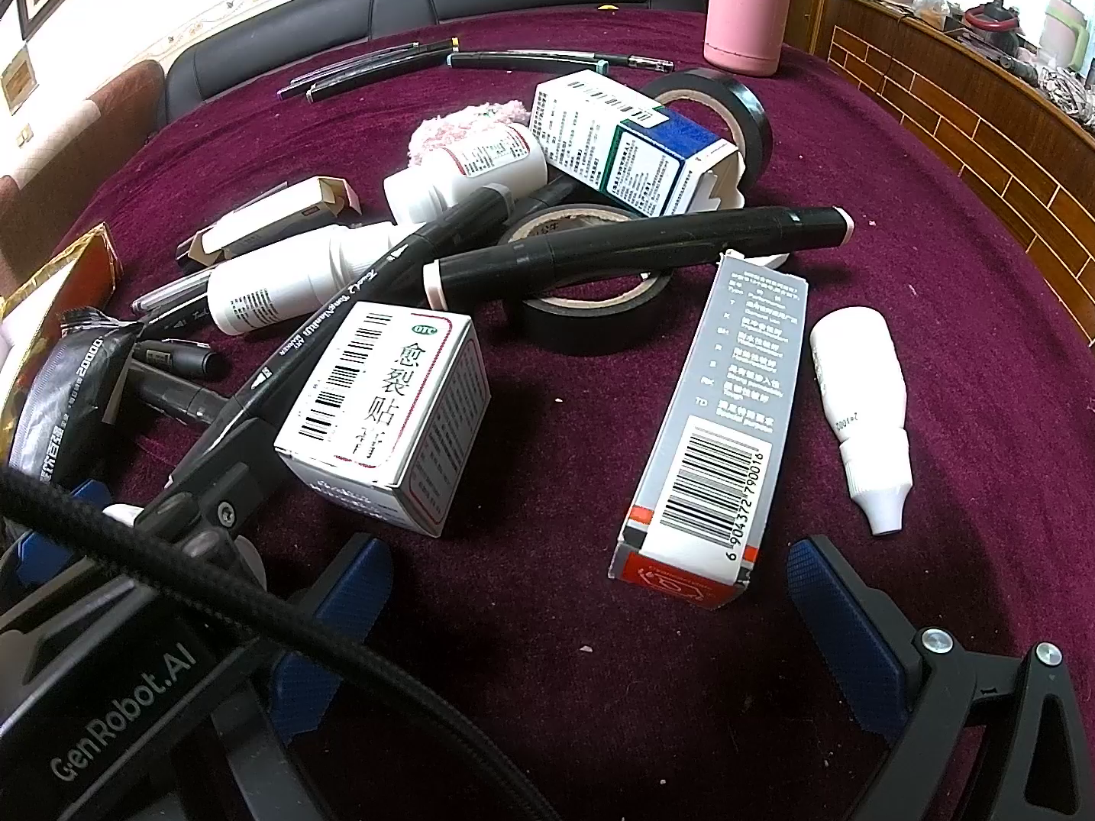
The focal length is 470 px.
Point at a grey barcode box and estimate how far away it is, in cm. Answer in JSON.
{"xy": [718, 432], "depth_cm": 9.7}
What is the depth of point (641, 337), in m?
0.144
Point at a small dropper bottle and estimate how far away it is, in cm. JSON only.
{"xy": [864, 402], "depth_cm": 11.1}
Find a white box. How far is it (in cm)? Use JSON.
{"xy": [390, 409], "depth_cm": 9.2}
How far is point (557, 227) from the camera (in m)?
0.158
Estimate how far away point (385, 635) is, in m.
0.098
